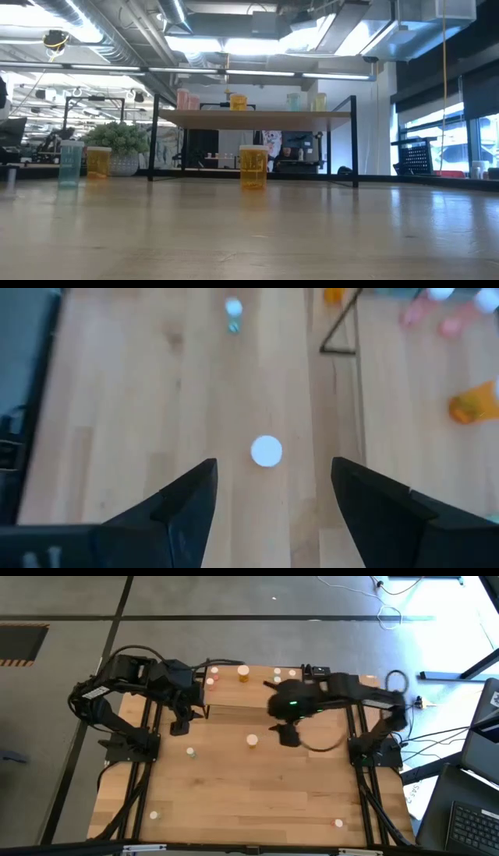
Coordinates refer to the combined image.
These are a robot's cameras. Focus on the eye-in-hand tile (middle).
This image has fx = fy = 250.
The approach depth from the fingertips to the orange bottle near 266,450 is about 0.238 meters.
